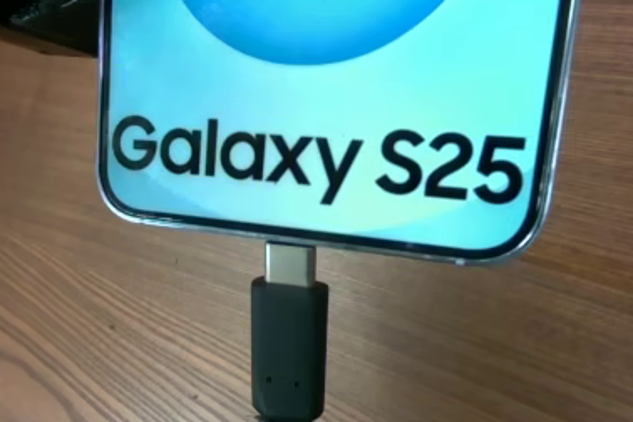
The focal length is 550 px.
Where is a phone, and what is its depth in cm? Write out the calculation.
Position in the image: (332, 81)
Edges: (101, 94), (561, 107)
Span in pixels = sqrt((561 - 101)**2 + (107 - 94)**2) = 460 px
True span ~ 7.1 cm
Depth = focal length * true span / span in pixels = 550 * 7.1 / 460 = 8.5 cm
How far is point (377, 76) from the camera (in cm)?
7.7
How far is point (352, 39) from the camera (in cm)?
7.8
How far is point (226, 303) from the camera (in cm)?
40.2
